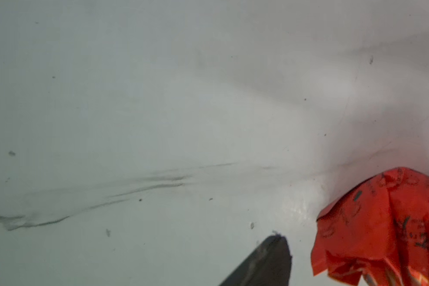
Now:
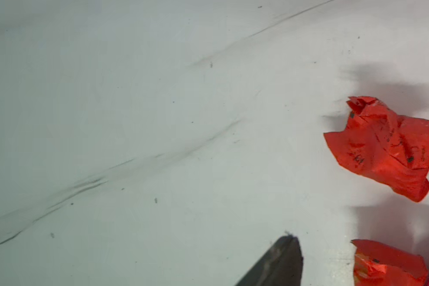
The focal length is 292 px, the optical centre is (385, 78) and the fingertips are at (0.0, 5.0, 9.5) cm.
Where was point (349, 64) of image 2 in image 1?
out of view
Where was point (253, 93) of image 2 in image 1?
[419, 120]
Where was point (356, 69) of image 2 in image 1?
out of view
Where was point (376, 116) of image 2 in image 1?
out of view
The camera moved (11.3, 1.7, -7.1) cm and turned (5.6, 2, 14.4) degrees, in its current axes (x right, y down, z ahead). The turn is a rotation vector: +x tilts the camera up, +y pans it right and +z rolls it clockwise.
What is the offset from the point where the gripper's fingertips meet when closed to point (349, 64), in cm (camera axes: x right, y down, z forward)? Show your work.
Match in image 1: out of view, so can't triangulate
Depth by eye ≈ 21.6 cm
Right of the camera = (x − centre x) × depth / focal length = (349 − 385) × 21.6 / 292 = -2.7 cm
Down from the camera = (y − centre y) × depth / focal length = (64 − 78) × 21.6 / 292 = -1.0 cm
Offset = (right, down, depth) − fingertips = (-2.7, -1.0, 21.6) − (0.0, 5.0, 9.5) = (-2.7, -6.0, 12.1) cm
Between the fingers? no
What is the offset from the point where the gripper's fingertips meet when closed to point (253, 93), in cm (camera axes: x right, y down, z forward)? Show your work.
Match in image 1: (419, 120)
Lens distortion: small
Without the rotation = (419, 120) rotated by (-5.6, -2, -14.4) degrees = (422, 140)
Disparity in x = 422 − 253 = 169 px
Pixels from centre = 422 − 385 = 37 px
Depth = (focal length × move right − pixels from centre × move ahead) / disparity = (292 × 11.3 − 37 × (-7.1)) / 169 = (3299.6 − (-262.7)) / 169 = 3562.3 / 169 = 21.1 cm
Right of the camera = (x − centre x) × depth / focal length = (253 − 385) × 21.1 / 292 = -9.5 cm
Down from the camera = (y − centre y) × depth / focal length = (93 − 78) × 21.1 / 292 = 1.1 cm
Offset = (right, down, depth) − fingertips = (-9.5, 1.1, 21.1) − (0.0, 5.0, 9.5) = (-9.5, -3.9, 11.6) cm
Between the fingers? no
